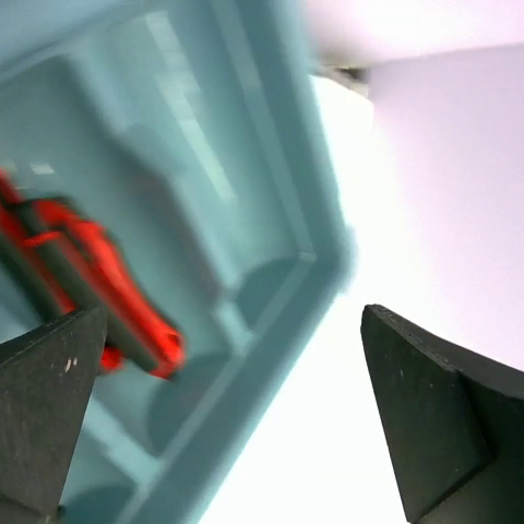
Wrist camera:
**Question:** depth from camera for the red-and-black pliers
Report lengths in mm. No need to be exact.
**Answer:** 222

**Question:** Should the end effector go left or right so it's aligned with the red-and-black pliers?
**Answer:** left

